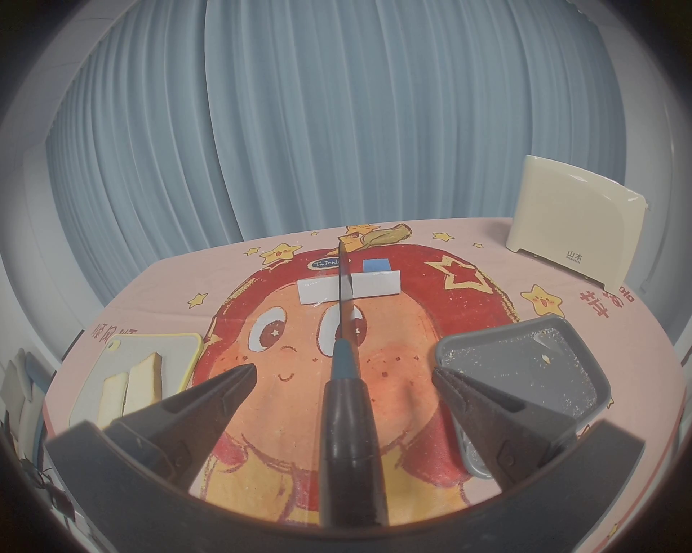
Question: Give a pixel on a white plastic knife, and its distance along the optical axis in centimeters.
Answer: not in this picture

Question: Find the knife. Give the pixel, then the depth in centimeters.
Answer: [346, 346], 9.3 centimeters

